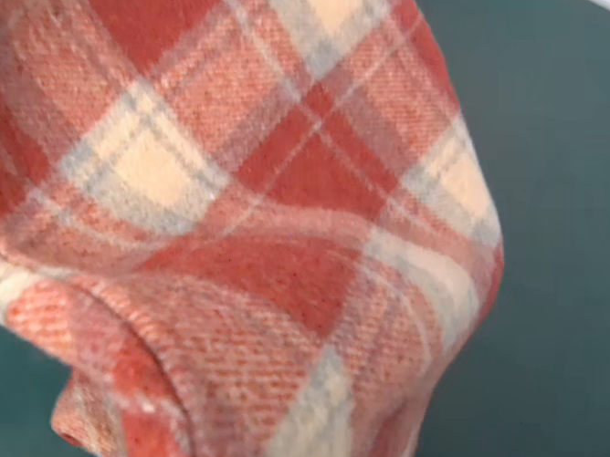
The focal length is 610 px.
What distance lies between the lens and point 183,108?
0.495 feet

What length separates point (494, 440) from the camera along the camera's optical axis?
343mm

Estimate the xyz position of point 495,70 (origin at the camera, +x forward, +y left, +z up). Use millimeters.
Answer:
(475, -131, 107)

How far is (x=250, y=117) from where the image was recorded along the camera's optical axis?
167 millimetres

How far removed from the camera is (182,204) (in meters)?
0.149

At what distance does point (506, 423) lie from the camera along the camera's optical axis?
1.145ft

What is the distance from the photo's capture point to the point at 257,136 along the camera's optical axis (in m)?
0.168

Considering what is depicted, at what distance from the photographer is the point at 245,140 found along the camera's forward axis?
6.50 inches

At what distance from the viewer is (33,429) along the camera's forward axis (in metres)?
0.302

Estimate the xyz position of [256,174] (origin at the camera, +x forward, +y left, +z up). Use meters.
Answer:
(0.167, 0.014, 0.014)

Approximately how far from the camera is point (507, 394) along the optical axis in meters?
0.357
